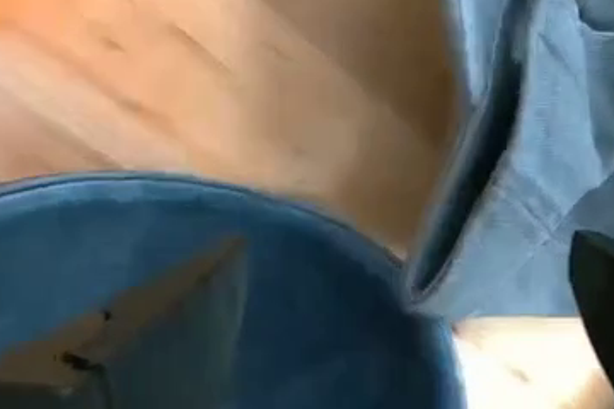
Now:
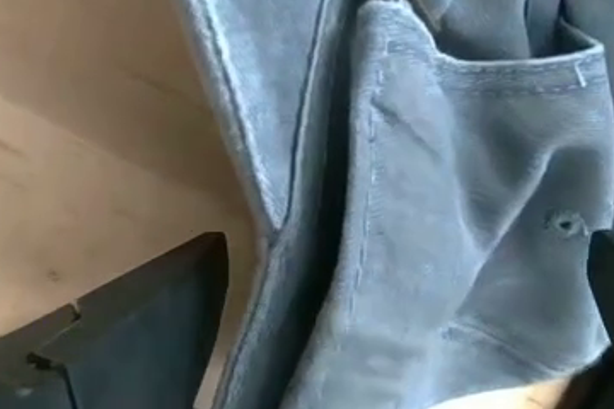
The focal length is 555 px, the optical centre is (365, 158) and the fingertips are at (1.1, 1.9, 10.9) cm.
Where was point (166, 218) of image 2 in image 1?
[369, 125]
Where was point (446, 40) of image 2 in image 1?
[584, 8]
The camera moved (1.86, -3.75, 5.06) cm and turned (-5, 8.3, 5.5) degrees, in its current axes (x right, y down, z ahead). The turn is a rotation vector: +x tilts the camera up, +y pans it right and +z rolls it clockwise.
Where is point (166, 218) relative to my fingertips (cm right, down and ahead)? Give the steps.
In image 1: (369, 125)
Lens distortion: small
Corrected for the turn = (369, 125) rotated by (5, -8.3, -5.5) degrees = (282, 79)
Disparity in y = 79 - 218 = -139 px
Pixels from centre = 79 - 158 = -79 px
Depth = (focal length * move down - pixels from centre * move ahead) / disparity = (555 * (-3.75) - (-79) * 5.06) / (-139) = (-2081.25 - (-399.74)) / (-139) = -1681.51 / (-139) = 12.1 cm
Right of the camera = (x - centre x) * depth / focal length = (166 - 365) * 12.1 / 555 = -4.3 cm
Down from the camera = (y - centre y) * depth / focal length = (218 - 158) * 12.1 / 555 = 1.3 cm
From the fingertips = (right, down, depth) - fingertips = (-4.3, 1.3, 12.1) - (1.1, 1.9, 10.9) = (-5.4, -0.6, 1.2) cm
Is that point where the fingertips would close? no
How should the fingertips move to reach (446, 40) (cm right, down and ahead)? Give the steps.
In image 1: (584, 8)
Lens distortion: small
Corrected for the turn = (584, 8) rotated by (5, -8.3, -5.5) degrees = (483, -54)
Disparity in y = -54 - 40 = -94 px
Pixels from centre = -54 - 158 = -212 px
Depth = (focal length * move down - pixels from centre * move ahead) / disparity = (555 * (-3.75) - (-212) * 5.06) / (-94) = (-2081.25 - (-1072.72)) / (-94) = -1008.53 / (-94) = 10.7 cm
Right of the camera = (x - centre x) * depth / focal length = (446 - 365) * 10.7 / 555 = 1.6 cm
Down from the camera = (y - centre y) * depth / focal length = (40 - 158) * 10.7 / 555 = -2.3 cm
From the fingertips = (right, down, depth) - fingertips = (1.6, -2.3, 10.7) - (1.1, 1.9, 10.9) = (0.5, -4.2, -0.2) cm
Is that point where the fingertips would close? no
